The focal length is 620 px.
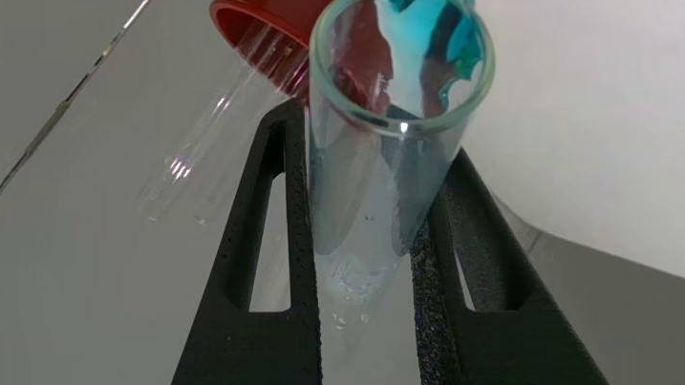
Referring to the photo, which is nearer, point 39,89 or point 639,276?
point 39,89

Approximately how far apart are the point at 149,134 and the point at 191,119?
0.101ft

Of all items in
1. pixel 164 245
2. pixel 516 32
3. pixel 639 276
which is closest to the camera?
pixel 516 32

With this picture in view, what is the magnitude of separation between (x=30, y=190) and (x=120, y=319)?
0.364 feet

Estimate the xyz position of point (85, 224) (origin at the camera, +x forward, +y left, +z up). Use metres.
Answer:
(0.404, 0.172, -0.021)

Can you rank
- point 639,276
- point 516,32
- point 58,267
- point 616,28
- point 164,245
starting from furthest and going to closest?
point 639,276, point 164,245, point 58,267, point 516,32, point 616,28

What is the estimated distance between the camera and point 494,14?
0.290 meters

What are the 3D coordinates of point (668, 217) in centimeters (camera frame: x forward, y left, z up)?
(38.4, -19.5, -1.4)

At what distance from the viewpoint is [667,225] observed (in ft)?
1.300

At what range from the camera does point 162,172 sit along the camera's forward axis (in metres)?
0.421

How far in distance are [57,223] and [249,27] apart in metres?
0.230

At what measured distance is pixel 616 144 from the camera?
33.7cm

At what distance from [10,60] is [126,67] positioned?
7.0cm

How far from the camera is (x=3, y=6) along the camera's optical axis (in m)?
0.352

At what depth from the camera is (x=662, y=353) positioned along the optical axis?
2.453 feet

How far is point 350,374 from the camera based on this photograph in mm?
538

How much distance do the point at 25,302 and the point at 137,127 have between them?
0.444ft

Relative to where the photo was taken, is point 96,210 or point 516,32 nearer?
point 516,32

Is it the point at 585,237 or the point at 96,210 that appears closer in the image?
the point at 96,210

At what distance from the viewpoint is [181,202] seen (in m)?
0.432

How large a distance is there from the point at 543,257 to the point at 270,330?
581 millimetres

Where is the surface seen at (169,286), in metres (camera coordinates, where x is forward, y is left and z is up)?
(0.442, 0.125, -0.067)

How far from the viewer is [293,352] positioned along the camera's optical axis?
7.7 centimetres
